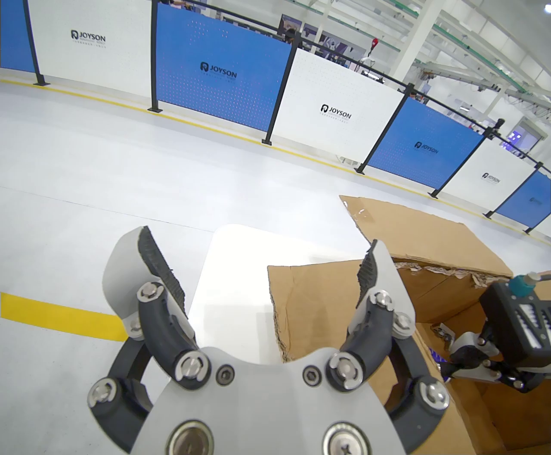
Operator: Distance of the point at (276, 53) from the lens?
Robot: It's about 7.0ft away.
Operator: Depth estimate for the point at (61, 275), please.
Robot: Its depth is about 2.8ft.
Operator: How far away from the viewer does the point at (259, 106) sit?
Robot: Roughly 8.2ft from the viewpoint.
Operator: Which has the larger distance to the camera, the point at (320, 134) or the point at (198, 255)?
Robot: The point at (320, 134) is more distant.
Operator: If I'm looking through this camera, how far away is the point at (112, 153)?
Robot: About 5.3ft from the camera.
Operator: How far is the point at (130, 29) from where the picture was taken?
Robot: I'd say 6.4ft.
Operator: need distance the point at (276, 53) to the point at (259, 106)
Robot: That's roughly 1.8ft.
